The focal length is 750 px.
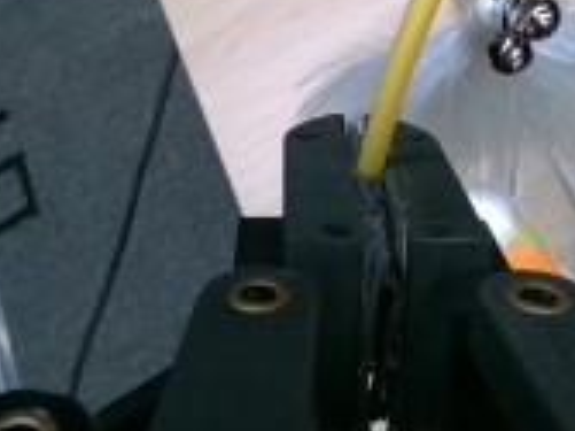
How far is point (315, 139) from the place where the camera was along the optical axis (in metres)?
0.13

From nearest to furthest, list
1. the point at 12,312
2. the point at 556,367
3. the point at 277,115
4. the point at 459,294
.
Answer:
the point at 556,367, the point at 459,294, the point at 277,115, the point at 12,312

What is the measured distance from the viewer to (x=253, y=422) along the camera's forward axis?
0.06 m

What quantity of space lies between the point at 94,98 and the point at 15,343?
0.43 meters

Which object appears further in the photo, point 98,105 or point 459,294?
point 98,105

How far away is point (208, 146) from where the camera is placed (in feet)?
4.01

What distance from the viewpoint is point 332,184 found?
105 millimetres

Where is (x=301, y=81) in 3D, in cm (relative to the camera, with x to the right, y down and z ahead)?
(1.0, -9.2, 50.4)

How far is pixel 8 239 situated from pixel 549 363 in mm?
1340

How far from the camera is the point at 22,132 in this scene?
1.33 meters

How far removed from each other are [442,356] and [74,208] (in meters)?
1.25

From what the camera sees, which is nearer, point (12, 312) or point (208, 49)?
point (208, 49)

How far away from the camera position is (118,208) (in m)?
1.26

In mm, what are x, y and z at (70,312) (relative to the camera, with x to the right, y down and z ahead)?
(-357, 157, 1253)

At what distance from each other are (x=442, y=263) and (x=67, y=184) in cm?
126.8

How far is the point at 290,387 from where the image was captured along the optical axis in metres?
0.06

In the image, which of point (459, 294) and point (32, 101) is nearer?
point (459, 294)

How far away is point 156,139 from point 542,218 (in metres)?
0.90

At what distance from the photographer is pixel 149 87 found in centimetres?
127.2

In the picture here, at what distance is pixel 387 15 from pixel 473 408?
442mm

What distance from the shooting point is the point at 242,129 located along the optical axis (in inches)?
20.09

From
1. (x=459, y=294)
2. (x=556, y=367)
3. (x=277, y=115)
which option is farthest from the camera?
(x=277, y=115)

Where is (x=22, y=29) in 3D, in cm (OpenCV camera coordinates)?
(-49.5, -34.7, 136.8)
